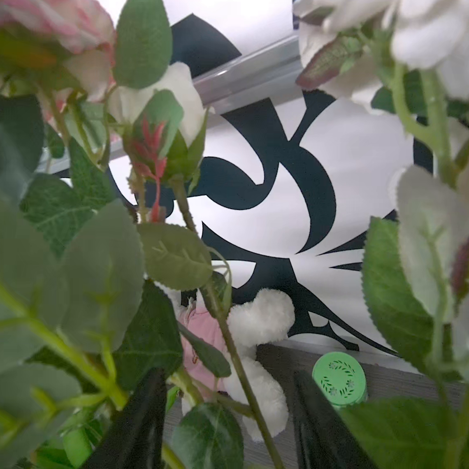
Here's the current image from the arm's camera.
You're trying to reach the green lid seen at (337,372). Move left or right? Right.
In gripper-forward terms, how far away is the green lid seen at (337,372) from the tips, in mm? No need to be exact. 187 mm.
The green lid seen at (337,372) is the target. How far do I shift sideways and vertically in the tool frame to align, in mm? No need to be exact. 130 mm right / 242 mm down.
